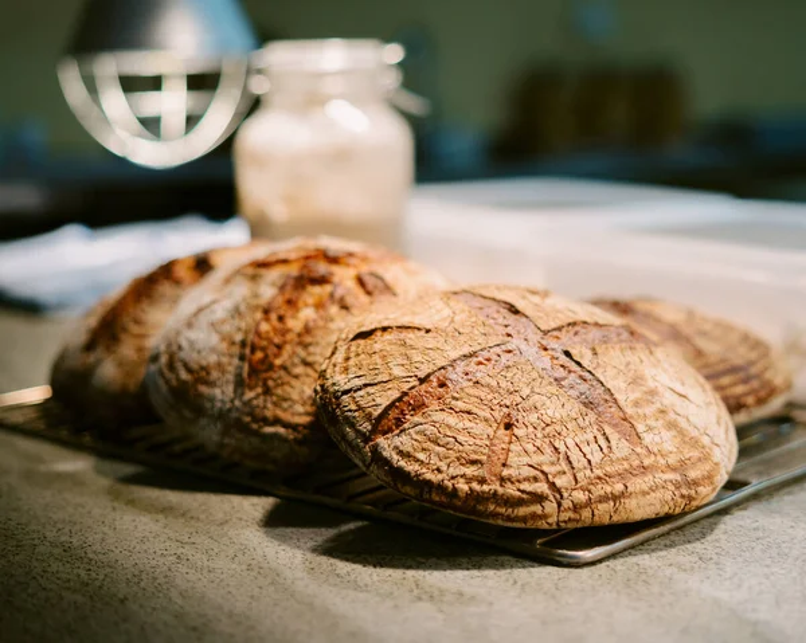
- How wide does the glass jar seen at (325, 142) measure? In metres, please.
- My estimate is 0.13 meters.
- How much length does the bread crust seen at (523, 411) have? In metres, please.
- 0.23 meters, roughly.
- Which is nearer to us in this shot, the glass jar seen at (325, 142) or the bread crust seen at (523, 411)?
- Should be the bread crust.
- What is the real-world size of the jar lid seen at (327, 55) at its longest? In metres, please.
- That's around 0.11 meters.
